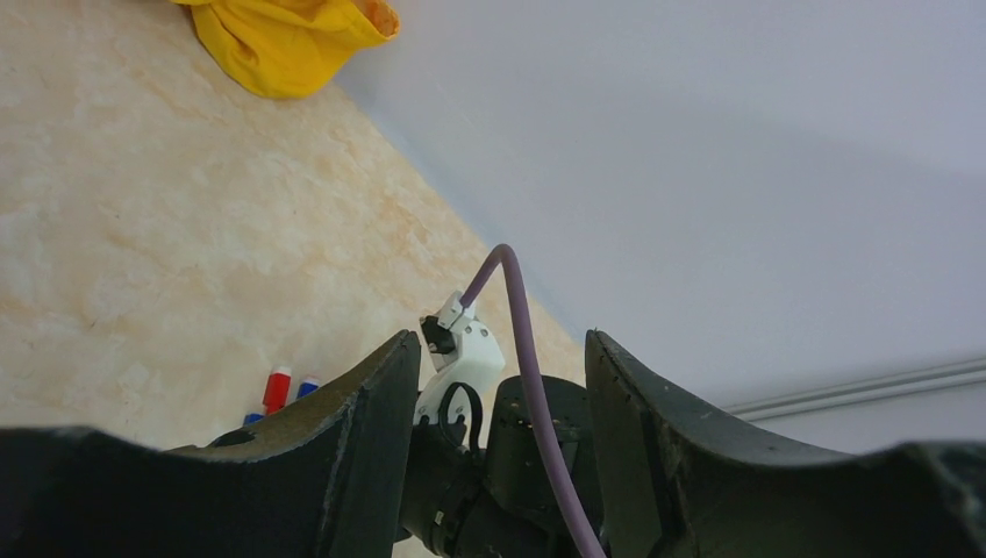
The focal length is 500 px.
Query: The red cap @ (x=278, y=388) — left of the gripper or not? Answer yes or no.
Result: Yes.
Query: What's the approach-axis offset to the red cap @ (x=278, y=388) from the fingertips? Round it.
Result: 10cm.
